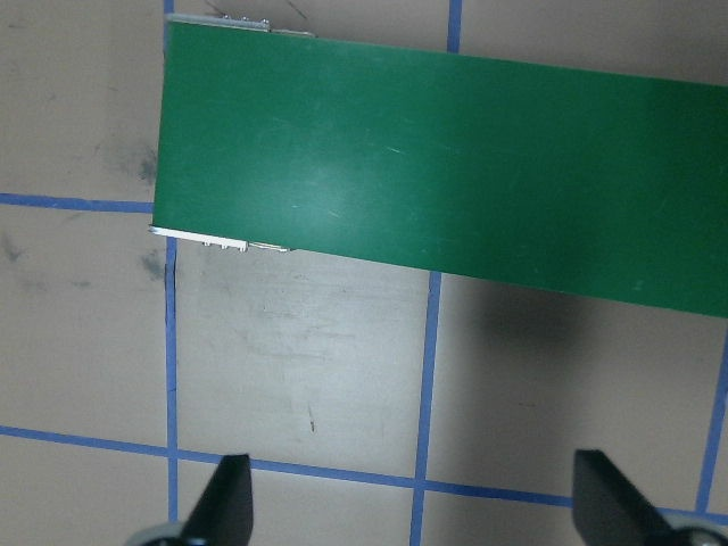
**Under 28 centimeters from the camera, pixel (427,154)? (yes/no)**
no

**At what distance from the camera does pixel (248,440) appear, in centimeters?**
roughly 50.2 centimeters

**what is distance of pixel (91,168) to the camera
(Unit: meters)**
roughly 0.484 meters

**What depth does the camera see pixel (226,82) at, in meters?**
roughly 0.384 meters

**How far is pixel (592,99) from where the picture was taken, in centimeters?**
roughly 35.5 centimeters

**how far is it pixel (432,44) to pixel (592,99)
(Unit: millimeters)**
roughly 140 millimeters

